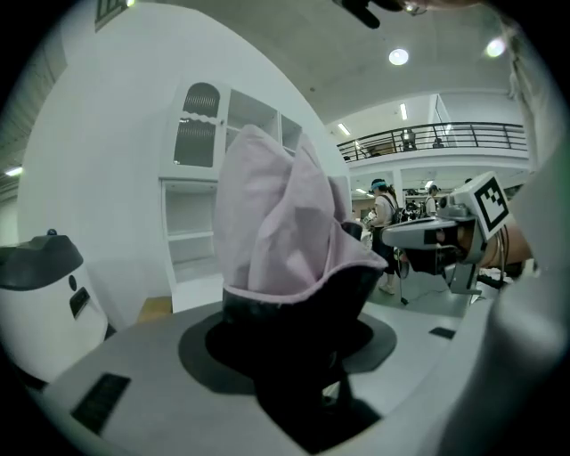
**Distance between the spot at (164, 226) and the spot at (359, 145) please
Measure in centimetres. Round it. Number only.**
496

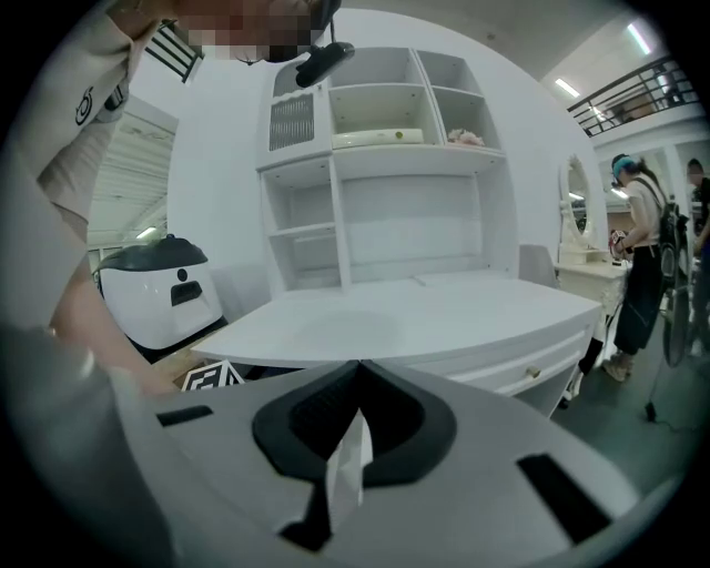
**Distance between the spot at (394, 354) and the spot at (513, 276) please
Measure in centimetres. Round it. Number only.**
67

